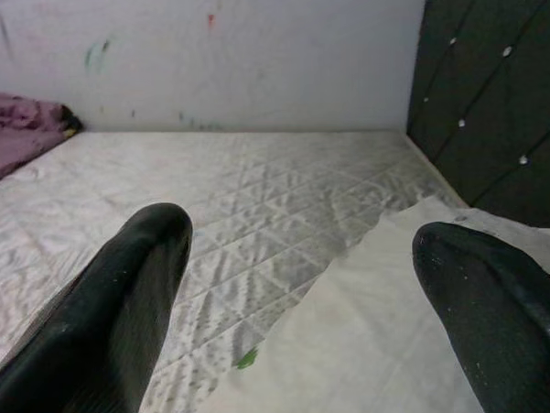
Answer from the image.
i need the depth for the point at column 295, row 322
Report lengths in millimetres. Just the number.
435

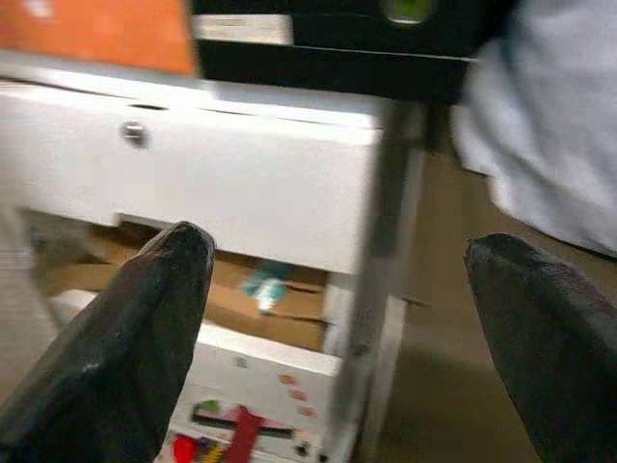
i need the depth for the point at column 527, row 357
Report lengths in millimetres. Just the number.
74

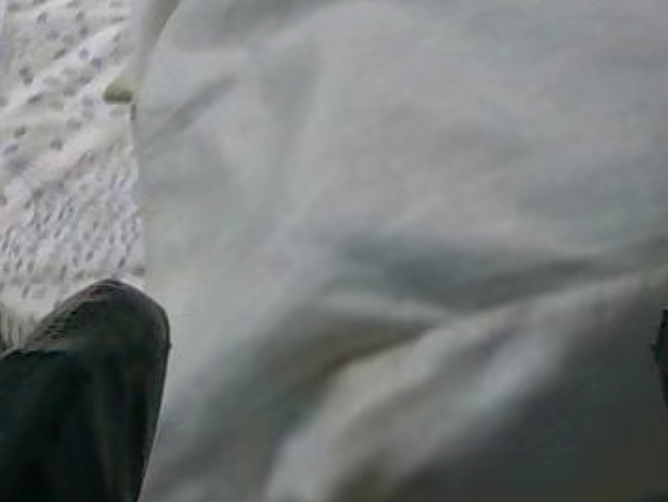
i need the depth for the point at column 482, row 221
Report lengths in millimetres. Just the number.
143

